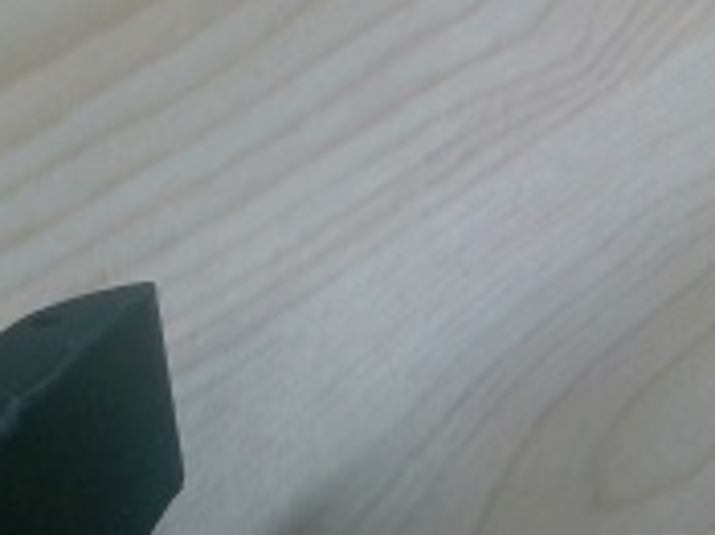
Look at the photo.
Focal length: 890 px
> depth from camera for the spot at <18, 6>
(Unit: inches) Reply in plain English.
In camera coordinates, the spot at <18, 6> has a depth of 7.3 in.
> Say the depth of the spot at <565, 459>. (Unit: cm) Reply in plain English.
The camera is separated from the spot at <565, 459> by 12.8 cm.
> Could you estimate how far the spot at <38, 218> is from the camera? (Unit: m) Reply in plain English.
The spot at <38, 218> has a depth from the camera of 0.163 m.
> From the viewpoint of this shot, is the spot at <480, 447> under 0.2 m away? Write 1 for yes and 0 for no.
1
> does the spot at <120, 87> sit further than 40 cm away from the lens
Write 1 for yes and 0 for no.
0
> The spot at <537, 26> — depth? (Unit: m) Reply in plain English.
The spot at <537, 26> sits 0.164 m from the camera.
